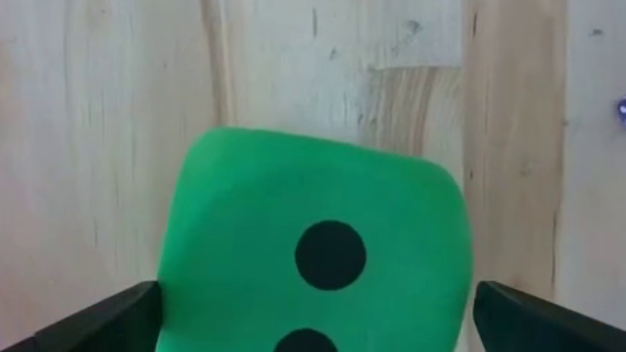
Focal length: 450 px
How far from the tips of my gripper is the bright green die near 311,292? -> 6mm
